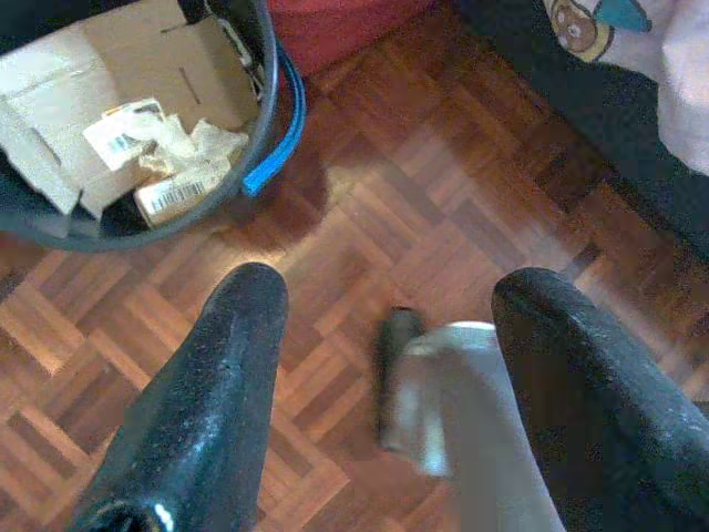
### What's the distance to the point at (317, 214) from the camera position?
A: 64.0 centimeters
B: 134.0 centimeters
A

### What's the distance to the point at (88, 341) from the camera position?
A: 65.3 centimeters
B: 31.8 centimeters
C: 133.8 centimeters
A

### What's the distance to the point at (151, 68) from the camera position?
A: 23.5 centimeters
B: 44.6 centimeters
B

